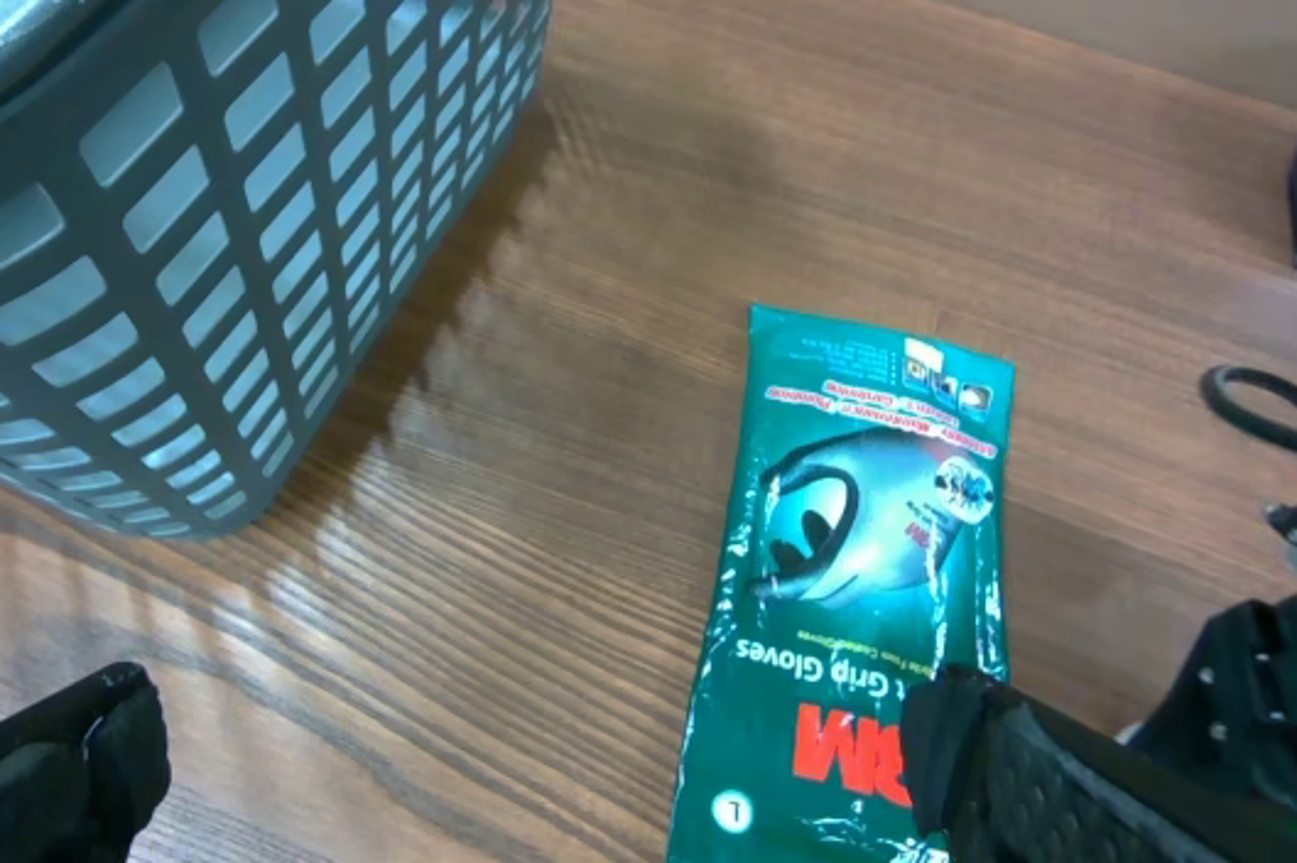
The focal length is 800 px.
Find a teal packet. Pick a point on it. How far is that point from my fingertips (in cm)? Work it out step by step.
Where the fingertips would meet: at (538, 705), depth ≈ 9.5 cm
Teal packet: at (856, 592), depth ≈ 35.4 cm
Ahead = object depth − fingertip depth = 35.4 − 9.5 = 25.9 cm
Right of the fingertips ≈ 13.9 cm
Down from the fingertips ≈ 4.1 cm
Distance = √(ahead² + right² + down²) = √(25.9² + 13.9² + 4.1²) = 29.7 cm
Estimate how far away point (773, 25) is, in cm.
54.8
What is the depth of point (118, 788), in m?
0.086
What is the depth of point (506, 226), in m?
0.454
